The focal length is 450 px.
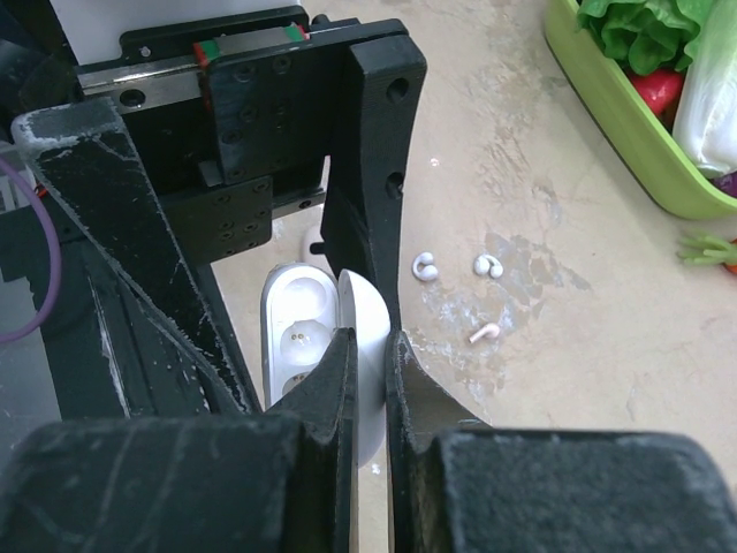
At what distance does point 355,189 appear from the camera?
0.496ft

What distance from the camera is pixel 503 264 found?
0.453 m

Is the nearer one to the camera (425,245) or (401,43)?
(401,43)

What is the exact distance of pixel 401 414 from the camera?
7.9cm

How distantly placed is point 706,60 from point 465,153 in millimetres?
226

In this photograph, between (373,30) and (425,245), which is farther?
(425,245)

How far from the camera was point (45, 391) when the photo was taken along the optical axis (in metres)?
0.373

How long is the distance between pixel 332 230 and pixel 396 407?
0.360 ft

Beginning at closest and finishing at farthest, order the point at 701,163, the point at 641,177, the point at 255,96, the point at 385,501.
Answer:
1. the point at 255,96
2. the point at 385,501
3. the point at 701,163
4. the point at 641,177

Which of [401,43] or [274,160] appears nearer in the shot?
[401,43]

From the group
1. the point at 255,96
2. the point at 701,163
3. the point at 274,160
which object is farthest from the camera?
the point at 701,163

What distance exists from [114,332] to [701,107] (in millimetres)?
558

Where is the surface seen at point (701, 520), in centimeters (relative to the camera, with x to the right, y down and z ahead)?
(2.1, 1.6, 3.0)

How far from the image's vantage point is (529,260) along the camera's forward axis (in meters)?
0.456

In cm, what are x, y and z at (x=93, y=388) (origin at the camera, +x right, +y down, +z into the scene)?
(-23.8, 8.8, 37.6)

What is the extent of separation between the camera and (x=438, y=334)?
1.397ft

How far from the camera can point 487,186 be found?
0.476 metres

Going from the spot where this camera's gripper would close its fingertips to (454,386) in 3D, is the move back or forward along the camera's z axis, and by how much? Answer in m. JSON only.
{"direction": "forward", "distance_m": 0.264}

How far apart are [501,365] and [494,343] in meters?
0.021

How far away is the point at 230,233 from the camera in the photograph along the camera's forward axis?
180mm

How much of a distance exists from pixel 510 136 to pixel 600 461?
0.513m

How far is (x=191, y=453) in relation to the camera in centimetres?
3.2

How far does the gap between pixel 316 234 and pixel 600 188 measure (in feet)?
1.020

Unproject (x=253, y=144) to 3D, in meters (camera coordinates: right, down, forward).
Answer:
(-0.039, -0.043, 0.141)

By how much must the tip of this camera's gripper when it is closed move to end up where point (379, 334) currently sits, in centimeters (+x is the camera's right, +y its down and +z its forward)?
(0.2, -0.2, -1.2)

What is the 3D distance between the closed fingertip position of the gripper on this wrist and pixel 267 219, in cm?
7.0

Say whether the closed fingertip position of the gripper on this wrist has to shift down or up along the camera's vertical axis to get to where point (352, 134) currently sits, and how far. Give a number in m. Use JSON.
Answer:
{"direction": "up", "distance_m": 0.063}
